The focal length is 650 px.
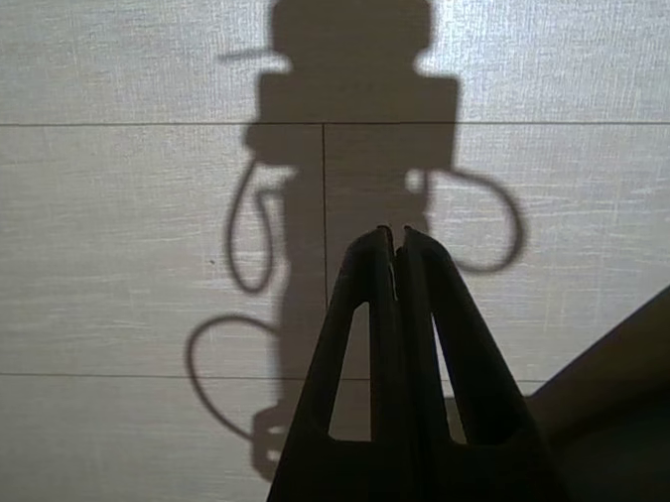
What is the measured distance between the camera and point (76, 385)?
1.709 ft

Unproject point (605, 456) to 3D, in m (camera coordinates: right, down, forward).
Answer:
(0.198, 0.150, 0.461)

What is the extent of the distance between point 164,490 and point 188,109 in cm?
32.8

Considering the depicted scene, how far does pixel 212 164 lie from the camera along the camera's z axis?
0.453 metres

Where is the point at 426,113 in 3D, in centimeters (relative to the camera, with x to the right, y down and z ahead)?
(6.2, -9.1, 43.5)

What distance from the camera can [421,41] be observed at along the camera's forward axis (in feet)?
1.376

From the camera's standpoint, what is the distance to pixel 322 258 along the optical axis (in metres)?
0.473

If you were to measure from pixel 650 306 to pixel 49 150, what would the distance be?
0.449 meters

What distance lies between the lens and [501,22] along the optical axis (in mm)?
414

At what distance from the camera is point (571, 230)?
1.503 feet

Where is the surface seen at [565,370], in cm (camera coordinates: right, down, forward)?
(18.0, 9.3, 49.7)

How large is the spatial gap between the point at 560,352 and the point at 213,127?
0.306m

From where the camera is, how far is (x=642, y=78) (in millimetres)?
421

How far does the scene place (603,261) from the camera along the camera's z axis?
0.465 metres

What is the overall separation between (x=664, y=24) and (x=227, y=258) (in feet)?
1.080

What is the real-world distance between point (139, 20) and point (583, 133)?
301 millimetres

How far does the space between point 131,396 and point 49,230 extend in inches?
5.82

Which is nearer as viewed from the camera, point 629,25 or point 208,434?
point 629,25

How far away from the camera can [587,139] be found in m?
0.436

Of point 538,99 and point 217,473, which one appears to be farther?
point 217,473
